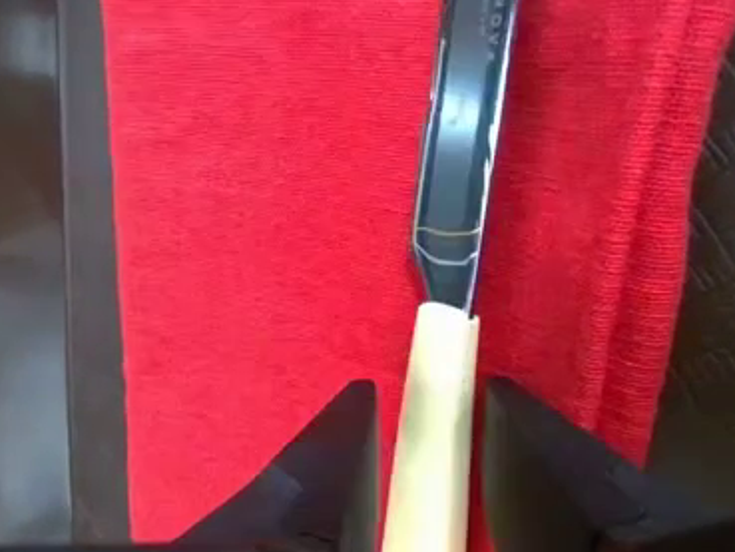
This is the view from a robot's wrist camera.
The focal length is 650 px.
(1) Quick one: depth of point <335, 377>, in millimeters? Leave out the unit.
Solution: 127
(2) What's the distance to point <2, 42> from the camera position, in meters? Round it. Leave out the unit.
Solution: 0.16
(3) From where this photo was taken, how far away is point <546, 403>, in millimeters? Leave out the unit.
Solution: 98
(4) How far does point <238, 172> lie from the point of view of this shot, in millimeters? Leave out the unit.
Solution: 128
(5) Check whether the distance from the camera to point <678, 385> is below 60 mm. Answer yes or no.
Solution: no
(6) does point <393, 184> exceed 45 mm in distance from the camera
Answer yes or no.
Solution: yes
